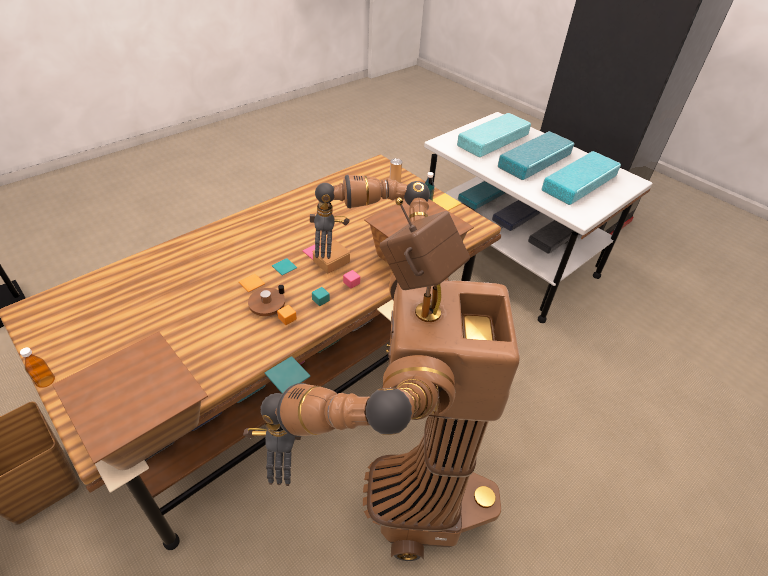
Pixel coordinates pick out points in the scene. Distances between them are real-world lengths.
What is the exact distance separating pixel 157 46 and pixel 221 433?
391.8cm

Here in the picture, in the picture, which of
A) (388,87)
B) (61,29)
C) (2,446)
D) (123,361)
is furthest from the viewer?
(388,87)

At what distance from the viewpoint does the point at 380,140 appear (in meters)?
5.333

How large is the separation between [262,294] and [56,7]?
3.526m

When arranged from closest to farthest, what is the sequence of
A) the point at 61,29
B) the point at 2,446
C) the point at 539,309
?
the point at 2,446 < the point at 539,309 < the point at 61,29

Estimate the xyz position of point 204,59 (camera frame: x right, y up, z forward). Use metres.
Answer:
(-1.767, 2.250, 5.031)

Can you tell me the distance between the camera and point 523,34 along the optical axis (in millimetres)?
5649

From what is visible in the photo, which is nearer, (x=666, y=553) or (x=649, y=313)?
(x=666, y=553)

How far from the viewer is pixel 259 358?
205.8 cm

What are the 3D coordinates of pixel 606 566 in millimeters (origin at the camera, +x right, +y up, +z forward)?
(1052, -1317, 2417)

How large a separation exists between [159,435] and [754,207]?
5.186 m

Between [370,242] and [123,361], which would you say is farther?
[370,242]

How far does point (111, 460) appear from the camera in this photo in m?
1.584

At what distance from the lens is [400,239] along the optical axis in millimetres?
1339

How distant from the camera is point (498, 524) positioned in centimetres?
253.4

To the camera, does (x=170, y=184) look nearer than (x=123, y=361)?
No

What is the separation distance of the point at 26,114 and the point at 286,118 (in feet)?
7.765

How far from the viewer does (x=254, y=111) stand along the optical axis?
5.679 metres

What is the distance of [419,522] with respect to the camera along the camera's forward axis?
224.1 cm

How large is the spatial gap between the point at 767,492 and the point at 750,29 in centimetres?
361.9

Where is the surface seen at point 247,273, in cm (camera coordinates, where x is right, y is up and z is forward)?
(-64.6, 6.9, 241.7)

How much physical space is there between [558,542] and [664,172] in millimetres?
4029

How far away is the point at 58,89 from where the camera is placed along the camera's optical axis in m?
4.334
